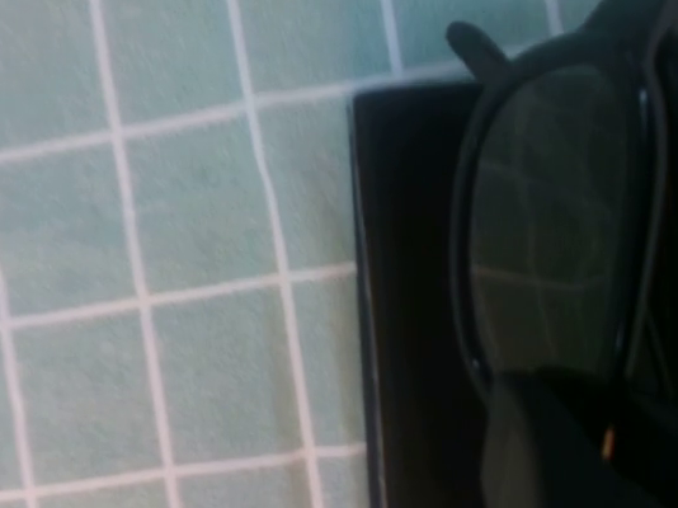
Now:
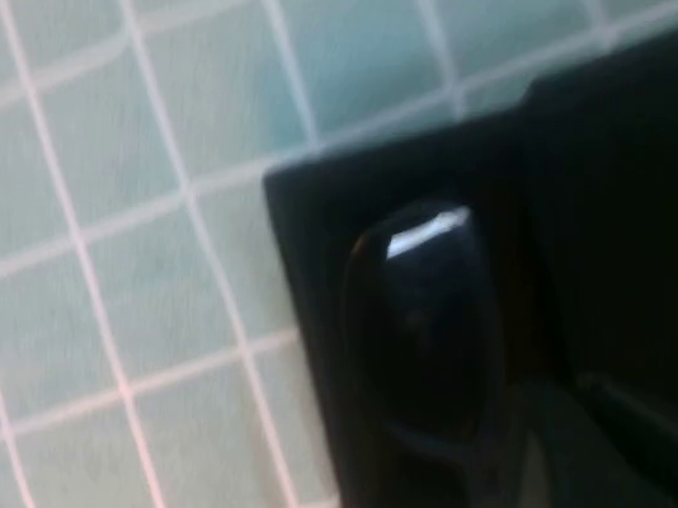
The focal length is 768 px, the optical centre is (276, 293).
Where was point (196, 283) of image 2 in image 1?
[241, 201]
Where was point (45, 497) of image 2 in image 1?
[38, 400]
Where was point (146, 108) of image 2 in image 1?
[219, 0]
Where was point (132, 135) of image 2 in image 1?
[198, 27]
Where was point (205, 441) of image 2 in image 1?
[220, 367]
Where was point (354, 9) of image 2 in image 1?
out of view
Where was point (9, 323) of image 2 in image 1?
[26, 209]
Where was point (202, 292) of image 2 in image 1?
[246, 212]
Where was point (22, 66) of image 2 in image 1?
out of view
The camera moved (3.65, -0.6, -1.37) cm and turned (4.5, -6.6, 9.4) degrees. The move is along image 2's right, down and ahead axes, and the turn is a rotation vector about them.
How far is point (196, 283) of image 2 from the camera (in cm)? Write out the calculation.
Match in image 1: (241, 201)
Lens distortion: small
Corrected for the turn = (241, 201) rotated by (-4.5, 6.6, -9.4) degrees = (320, 261)
Shift in x = 320 - 196 = 124 px
Pixels from centre = 320 - 276 = 44 px
Depth = (focal length · move right - pixels from centre · move ahead) / shift = (768 · 3.65 - 44 · (-1.37)) / 124 = (2803.2 - (-60.28)) / 124 = 2863.48 / 124 = 23.1 cm
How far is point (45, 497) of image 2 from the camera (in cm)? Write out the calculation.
Match in image 1: (38, 400)
Lens distortion: small
Corrected for the turn = (38, 400) rotated by (-4.5, 6.6, -9.4) degrees = (154, 488)
Shift in x = 154 - 45 = 109 px
Pixels from centre = 154 - 276 = -122 px
Depth = (focal length · move right - pixels from centre · move ahead) / shift = (768 · 3.65 - (-122) · (-1.37)) / 109 = (2803.2 - 167.14) / 109 = 2636.06 / 109 = 24.2 cm
